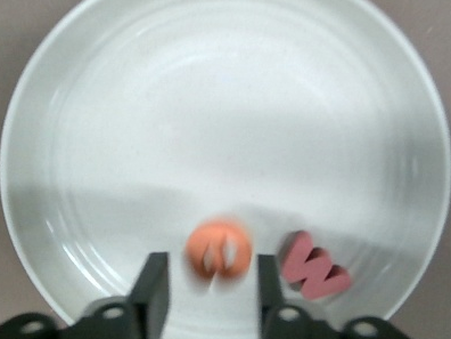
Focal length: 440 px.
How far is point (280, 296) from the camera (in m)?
0.13
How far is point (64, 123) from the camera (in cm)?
20.3
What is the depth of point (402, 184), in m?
0.20
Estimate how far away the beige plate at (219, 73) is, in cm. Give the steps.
True size ≈ 20.1 cm
Opposite edges: (18, 256), (426, 69)
Size in pixels = √((426 - 18)² + (256 - 69)²) = 449 px
Distance from the camera = focal length · true size / size in pixels = 440 · 20.1 / 449 = 19.7 cm
